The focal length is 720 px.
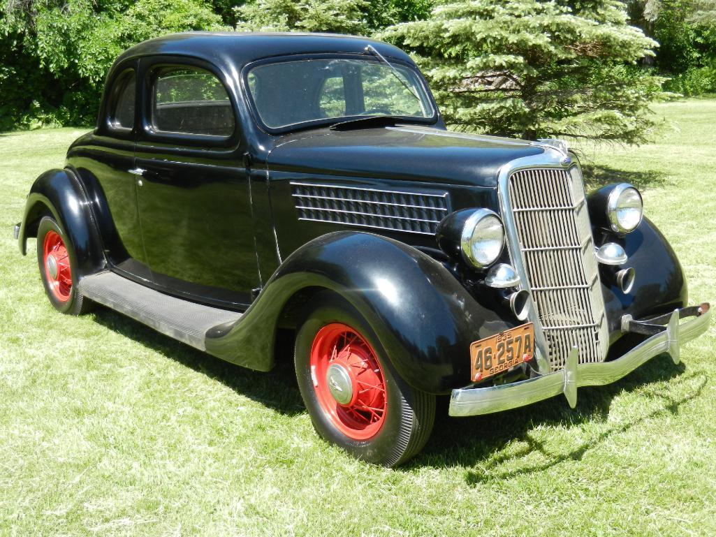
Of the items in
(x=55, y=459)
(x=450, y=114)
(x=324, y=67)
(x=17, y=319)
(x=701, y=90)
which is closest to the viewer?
(x=55, y=459)

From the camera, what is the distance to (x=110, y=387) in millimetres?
3984

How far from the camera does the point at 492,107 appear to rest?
911cm

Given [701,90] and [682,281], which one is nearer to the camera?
[682,281]

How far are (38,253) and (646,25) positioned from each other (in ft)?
91.1

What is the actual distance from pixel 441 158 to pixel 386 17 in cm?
1817

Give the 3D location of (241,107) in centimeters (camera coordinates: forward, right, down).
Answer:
(383, -62, -86)

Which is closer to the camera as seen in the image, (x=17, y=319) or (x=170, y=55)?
(x=170, y=55)

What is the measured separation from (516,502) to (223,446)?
4.42 ft

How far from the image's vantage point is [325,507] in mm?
2818

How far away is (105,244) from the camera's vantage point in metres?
4.87

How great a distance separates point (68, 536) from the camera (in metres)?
2.67

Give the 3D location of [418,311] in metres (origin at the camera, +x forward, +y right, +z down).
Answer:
(2.79, 0.23, 0.17)

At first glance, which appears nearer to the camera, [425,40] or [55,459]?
[55,459]

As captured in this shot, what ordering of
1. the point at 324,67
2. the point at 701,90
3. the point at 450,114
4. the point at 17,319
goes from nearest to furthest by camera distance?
the point at 324,67, the point at 17,319, the point at 450,114, the point at 701,90

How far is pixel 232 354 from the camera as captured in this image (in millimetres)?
3531

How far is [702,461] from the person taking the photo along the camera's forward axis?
306 cm

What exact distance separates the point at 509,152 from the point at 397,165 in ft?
1.68

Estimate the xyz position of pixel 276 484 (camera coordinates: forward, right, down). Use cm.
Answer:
(299, -34, 90)

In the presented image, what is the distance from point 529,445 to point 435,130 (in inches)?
69.8

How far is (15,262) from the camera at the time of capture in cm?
659

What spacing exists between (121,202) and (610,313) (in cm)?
312

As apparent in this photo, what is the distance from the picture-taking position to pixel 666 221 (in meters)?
7.70
